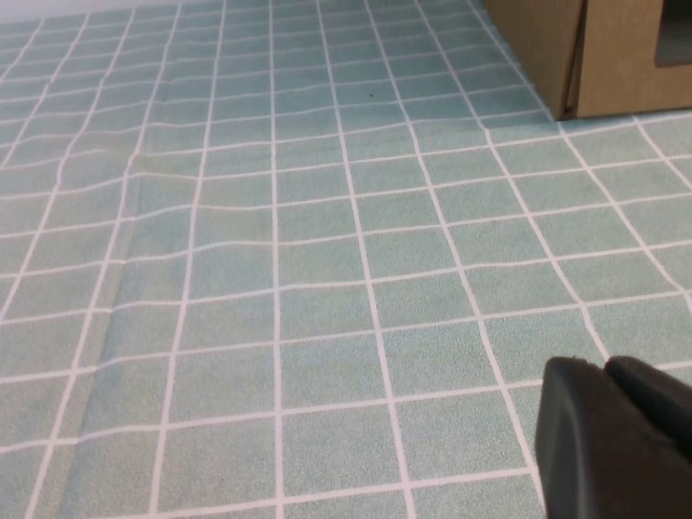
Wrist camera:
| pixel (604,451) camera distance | 3.3 inches. |
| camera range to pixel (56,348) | 11.8 inches. |
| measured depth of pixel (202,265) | 13.2 inches. |
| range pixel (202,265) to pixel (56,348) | 3.1 inches. |
